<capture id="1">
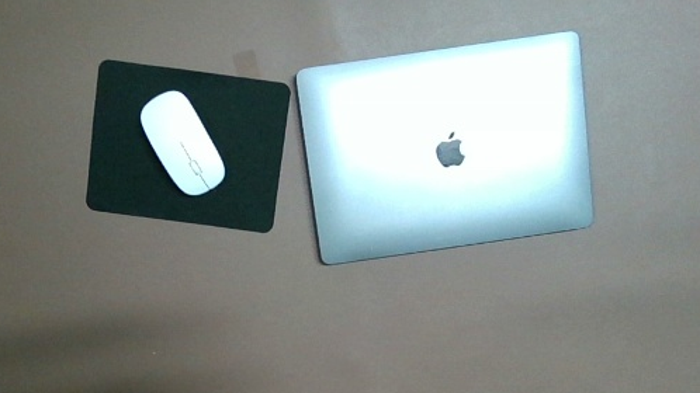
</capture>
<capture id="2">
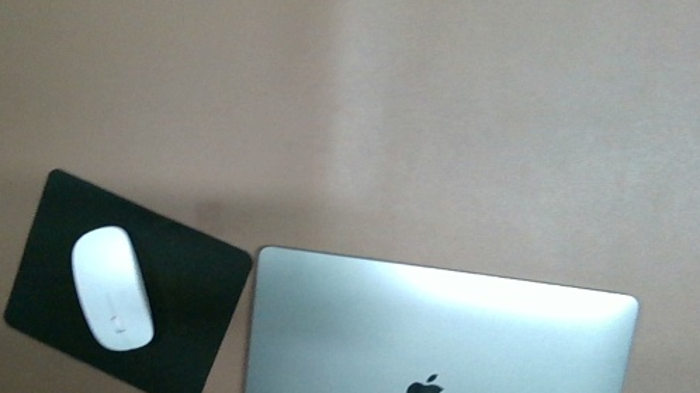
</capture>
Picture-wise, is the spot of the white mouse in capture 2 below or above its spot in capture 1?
below
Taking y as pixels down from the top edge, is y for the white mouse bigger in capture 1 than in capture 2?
no
